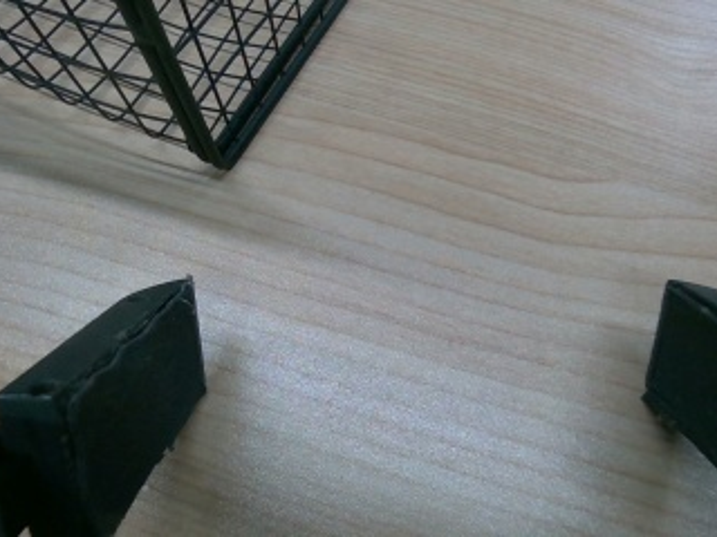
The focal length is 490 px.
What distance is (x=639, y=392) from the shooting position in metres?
0.09

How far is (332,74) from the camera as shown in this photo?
13.6cm

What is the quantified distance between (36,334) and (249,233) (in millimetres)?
48

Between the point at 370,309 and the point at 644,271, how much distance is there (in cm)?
6.1

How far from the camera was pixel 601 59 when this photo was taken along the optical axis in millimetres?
135

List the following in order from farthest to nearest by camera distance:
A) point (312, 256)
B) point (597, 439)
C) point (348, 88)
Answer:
point (348, 88)
point (312, 256)
point (597, 439)

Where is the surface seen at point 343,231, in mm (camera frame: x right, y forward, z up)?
(-3, 112, 8)

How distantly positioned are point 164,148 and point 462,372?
3.62 inches

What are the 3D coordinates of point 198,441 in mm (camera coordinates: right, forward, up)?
(-30, 93, -33)

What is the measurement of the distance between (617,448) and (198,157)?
0.373 ft

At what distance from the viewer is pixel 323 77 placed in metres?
0.14

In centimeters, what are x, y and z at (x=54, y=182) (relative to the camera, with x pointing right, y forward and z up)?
(-7.5, 12.3, 2.1)

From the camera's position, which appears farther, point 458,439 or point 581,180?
point 581,180

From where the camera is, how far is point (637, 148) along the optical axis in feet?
0.39

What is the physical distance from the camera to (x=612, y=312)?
0.10 m

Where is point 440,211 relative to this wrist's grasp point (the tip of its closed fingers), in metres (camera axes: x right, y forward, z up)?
(0.005, 0.002, 0.020)

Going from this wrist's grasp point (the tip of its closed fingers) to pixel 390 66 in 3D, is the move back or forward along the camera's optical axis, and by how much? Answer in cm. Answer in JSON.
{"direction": "forward", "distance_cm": 2.5}

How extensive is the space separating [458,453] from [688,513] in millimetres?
41

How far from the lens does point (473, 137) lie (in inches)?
4.87

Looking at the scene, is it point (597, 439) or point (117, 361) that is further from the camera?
point (597, 439)

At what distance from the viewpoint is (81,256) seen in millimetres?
113

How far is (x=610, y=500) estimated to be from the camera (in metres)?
0.08

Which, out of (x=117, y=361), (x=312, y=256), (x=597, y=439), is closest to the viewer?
(x=117, y=361)

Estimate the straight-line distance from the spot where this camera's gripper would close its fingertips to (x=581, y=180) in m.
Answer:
0.05

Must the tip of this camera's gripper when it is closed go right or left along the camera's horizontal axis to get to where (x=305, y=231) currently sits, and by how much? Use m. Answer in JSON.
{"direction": "left", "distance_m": 0.026}

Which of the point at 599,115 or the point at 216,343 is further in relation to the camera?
the point at 599,115

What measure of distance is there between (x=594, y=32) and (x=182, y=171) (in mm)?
124
